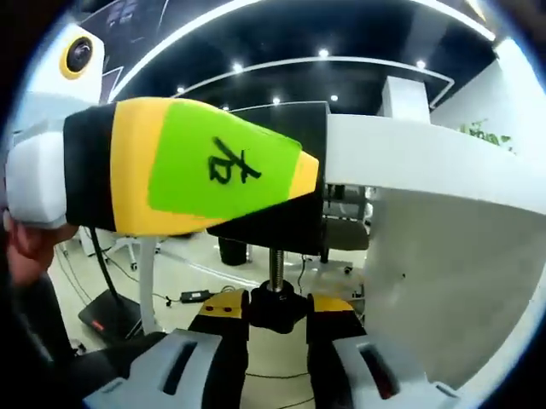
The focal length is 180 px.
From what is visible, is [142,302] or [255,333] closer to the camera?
[142,302]

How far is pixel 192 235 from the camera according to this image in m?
1.915

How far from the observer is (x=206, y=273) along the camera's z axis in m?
1.214

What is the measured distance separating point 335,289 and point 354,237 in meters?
0.402

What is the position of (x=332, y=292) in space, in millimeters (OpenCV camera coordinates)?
(325, 559, 1017)

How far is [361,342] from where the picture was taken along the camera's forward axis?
49mm

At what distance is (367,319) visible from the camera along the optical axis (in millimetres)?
717

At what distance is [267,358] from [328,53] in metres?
3.521

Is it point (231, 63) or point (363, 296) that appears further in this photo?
point (231, 63)

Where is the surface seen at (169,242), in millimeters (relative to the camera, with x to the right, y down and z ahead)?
(-1221, 411, 1668)

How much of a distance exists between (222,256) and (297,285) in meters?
0.676

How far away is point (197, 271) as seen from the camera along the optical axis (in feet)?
3.999

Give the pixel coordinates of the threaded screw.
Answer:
[276, 262]

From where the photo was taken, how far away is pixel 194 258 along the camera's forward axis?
1419 millimetres

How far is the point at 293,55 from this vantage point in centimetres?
227.8

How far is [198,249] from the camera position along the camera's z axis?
1.612 meters

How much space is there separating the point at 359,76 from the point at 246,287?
3805mm

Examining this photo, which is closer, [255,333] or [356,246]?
[255,333]
